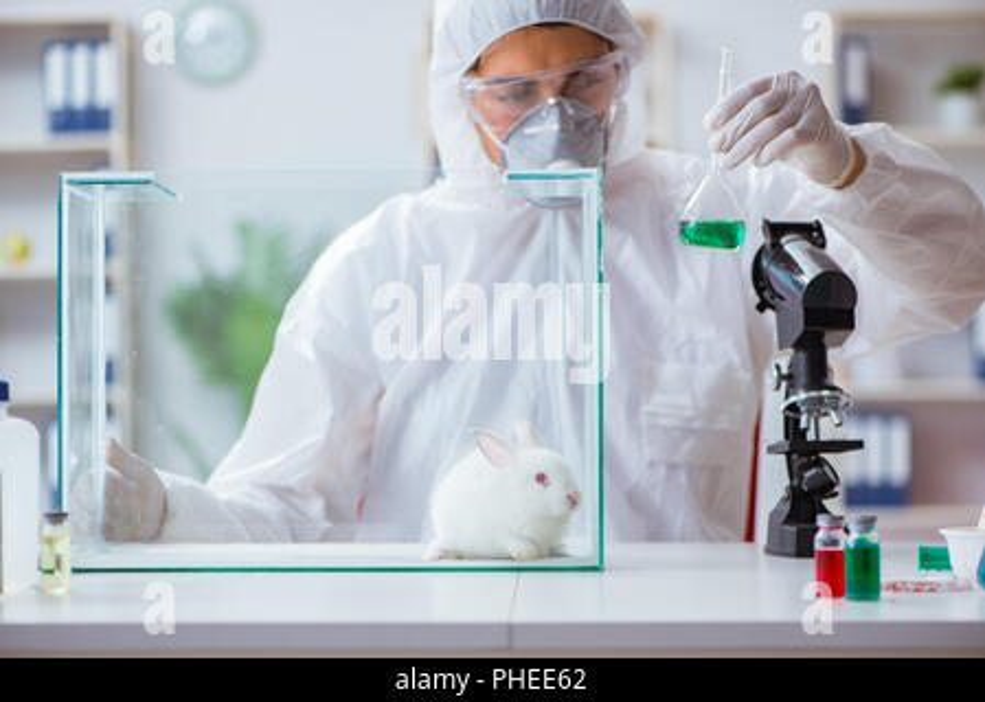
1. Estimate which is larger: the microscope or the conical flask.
The microscope
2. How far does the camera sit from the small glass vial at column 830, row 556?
Roughly 1.40 m
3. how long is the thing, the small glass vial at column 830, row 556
Roughly 0.07 m
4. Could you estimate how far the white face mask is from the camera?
Roughly 1.85 m
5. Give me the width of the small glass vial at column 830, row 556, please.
Roughly 0.02 m
